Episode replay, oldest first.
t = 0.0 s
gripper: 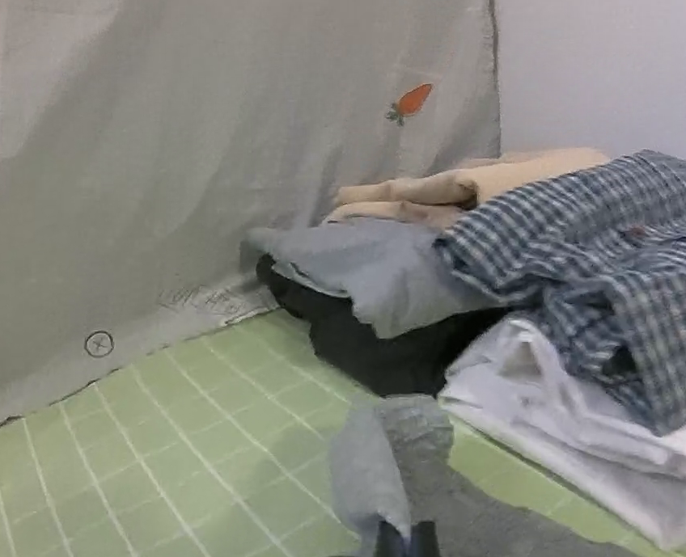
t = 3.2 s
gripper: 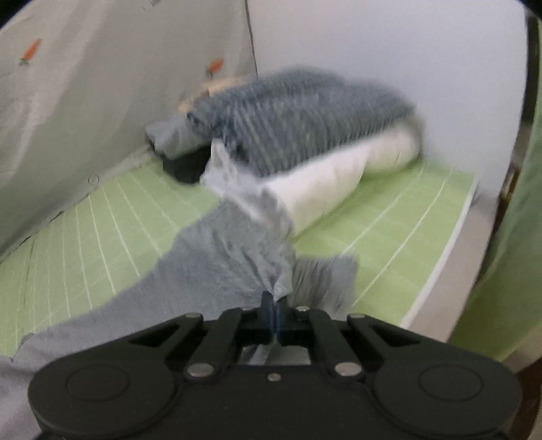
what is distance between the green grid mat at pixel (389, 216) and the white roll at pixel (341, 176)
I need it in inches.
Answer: 3.1
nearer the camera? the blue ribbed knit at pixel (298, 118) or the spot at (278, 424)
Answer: spot at (278, 424)
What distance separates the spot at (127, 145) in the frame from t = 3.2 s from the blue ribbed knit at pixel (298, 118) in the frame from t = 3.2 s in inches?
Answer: 18.2
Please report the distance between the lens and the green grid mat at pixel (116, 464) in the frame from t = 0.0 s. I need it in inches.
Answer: 14.5
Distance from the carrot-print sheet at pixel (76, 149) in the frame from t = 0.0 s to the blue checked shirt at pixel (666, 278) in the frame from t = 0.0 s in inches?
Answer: 17.3
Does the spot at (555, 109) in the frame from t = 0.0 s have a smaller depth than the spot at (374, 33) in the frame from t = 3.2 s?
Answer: nope
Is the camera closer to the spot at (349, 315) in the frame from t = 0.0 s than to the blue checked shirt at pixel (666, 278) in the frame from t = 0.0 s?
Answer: nope
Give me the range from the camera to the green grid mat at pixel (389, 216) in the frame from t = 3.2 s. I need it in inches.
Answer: 11.3
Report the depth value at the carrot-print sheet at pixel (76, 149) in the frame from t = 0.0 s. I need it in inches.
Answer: 18.3
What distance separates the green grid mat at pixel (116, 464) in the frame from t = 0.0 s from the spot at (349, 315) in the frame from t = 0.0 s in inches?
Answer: 7.7
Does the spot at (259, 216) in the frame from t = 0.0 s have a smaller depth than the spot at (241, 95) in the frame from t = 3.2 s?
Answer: nope
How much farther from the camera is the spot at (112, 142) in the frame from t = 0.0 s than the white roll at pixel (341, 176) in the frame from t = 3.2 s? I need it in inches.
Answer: 8.5
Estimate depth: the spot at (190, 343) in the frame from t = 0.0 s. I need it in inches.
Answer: 20.5
